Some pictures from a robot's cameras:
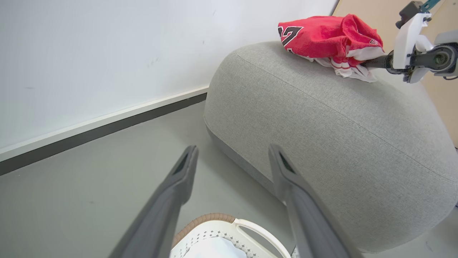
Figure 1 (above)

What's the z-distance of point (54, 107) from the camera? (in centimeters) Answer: 38.8
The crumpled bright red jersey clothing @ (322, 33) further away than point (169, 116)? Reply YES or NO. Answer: NO
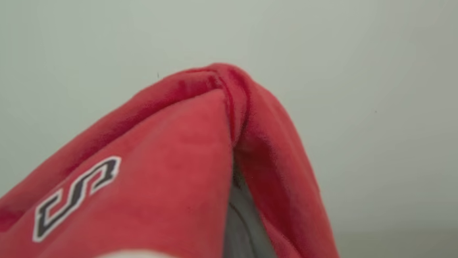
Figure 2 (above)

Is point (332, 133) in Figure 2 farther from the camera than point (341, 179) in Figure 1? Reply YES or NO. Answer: YES
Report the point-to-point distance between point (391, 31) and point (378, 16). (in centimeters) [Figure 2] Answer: 5.0
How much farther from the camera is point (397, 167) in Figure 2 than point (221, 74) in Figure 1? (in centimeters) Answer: 43.0
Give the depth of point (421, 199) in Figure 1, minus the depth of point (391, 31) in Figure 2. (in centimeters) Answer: -51.4
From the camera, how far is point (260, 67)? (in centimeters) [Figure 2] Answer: 74.5
